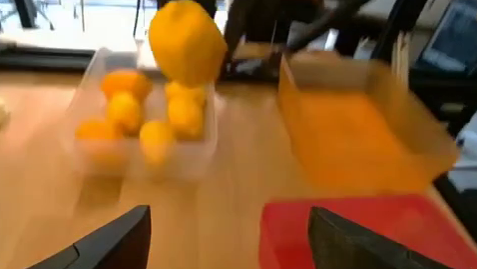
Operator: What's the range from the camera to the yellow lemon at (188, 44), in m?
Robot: 0.200 metres
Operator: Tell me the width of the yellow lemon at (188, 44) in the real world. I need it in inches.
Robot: 1.8 inches
